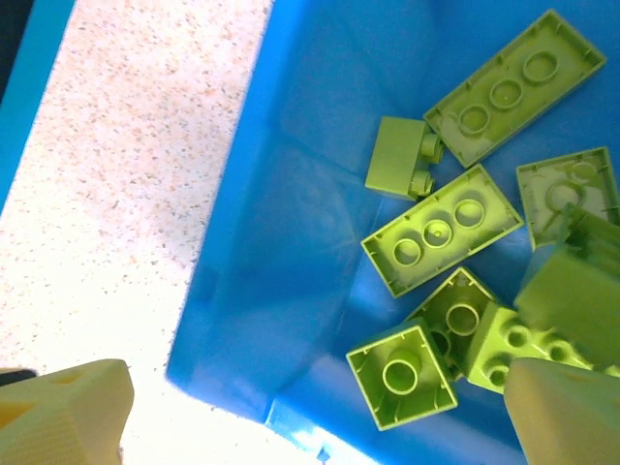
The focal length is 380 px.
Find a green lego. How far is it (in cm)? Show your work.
Pixel: (549, 58)
Endpoints: (491, 60), (537, 115)
Span in the image = sqrt((537 - 491)^2 + (115 - 60)^2) = 72 px
Real span: about 3.1 cm
Depth = focal length * real span / span in the image = 380 * 3.1 / 72 = 16.4 cm
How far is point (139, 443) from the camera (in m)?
0.265
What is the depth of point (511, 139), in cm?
16.9
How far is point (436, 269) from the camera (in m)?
0.170
